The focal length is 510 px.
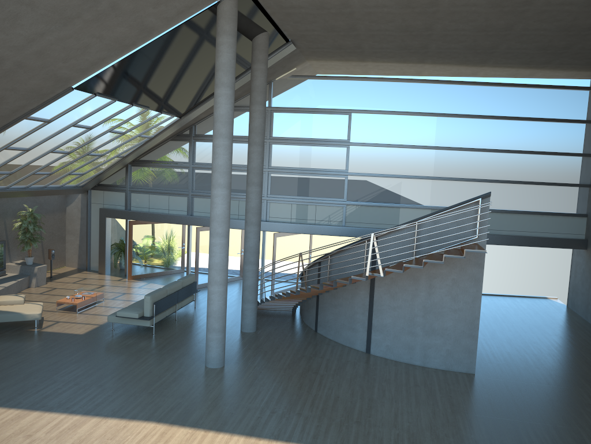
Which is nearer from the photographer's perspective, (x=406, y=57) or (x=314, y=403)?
(x=314, y=403)

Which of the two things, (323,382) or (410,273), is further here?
(410,273)

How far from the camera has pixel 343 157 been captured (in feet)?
50.6

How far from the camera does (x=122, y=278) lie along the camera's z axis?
1720 cm

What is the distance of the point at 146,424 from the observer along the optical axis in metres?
7.62

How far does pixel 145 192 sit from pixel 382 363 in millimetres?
10167

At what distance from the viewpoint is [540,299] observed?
56.4 ft

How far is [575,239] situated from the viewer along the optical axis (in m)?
15.1

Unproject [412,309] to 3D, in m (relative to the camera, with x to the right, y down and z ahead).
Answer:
(2.40, 1.78, 10.51)

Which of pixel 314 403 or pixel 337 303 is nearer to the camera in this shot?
pixel 314 403

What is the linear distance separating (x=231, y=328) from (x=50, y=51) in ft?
23.4

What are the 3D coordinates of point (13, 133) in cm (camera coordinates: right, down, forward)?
(-588, -185, 1068)

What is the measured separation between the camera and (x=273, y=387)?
360 inches

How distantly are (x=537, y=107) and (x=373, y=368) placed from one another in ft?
31.8

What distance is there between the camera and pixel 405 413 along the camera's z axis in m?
8.40

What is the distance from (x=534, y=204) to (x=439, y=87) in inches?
178

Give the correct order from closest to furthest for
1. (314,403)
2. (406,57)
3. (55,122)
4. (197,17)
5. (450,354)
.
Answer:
1. (314,403)
2. (197,17)
3. (450,354)
4. (55,122)
5. (406,57)

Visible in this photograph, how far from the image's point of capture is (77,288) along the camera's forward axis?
613 inches

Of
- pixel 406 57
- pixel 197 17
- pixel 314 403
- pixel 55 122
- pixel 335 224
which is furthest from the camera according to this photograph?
pixel 335 224

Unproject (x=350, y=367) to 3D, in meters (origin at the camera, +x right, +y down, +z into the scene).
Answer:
(1.10, 2.91, 10.23)

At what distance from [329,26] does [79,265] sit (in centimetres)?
1243

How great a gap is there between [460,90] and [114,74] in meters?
9.83

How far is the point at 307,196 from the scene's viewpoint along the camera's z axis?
15.7 m
